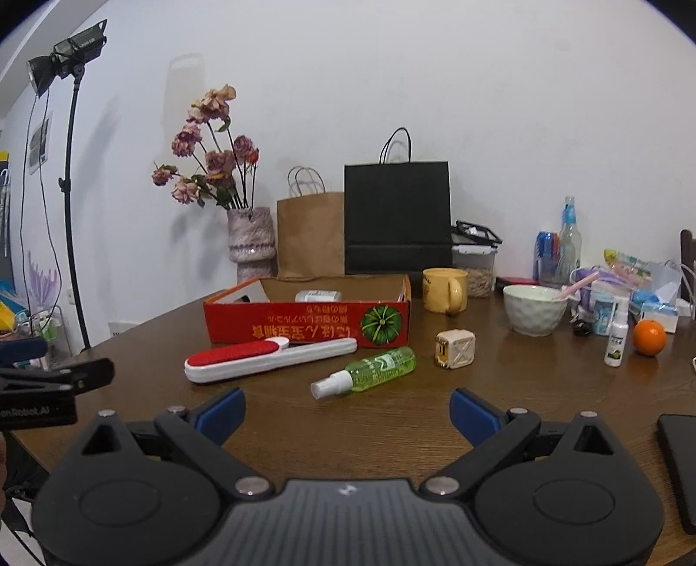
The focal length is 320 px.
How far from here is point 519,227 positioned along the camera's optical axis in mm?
763

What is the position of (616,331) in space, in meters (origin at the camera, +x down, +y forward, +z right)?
(0.024, 0.333, 0.367)

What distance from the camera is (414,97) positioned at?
2.378 feet

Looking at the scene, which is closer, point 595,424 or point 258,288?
point 595,424

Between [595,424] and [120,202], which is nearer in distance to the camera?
[595,424]

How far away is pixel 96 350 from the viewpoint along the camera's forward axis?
1.591 ft

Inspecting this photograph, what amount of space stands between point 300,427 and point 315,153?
77.7 cm

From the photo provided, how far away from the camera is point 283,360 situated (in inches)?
15.88

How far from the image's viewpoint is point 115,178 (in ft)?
3.334

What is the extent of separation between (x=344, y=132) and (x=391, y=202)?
10.81 inches

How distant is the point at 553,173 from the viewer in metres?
0.691

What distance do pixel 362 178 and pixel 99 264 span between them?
126.8 cm

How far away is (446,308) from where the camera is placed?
619 millimetres

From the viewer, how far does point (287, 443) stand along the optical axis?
26.9 cm

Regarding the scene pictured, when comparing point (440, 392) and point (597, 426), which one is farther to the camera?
point (440, 392)

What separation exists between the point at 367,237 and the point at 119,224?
1068 mm

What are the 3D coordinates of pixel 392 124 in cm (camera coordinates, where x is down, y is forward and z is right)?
(-50.9, 76.2, 11.4)

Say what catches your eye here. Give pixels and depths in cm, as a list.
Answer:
- green spray bottle [370, 372]: 34.9 cm
- white bowl [535, 309]: 45.0 cm
- cream cube-shaped plug [455, 349]: 38.6 cm
- small white spray bottle [616, 337]: 33.3 cm
- red cardboard box [304, 327]: 47.8 cm
- red-and-white lint brush [265, 358]: 39.4 cm
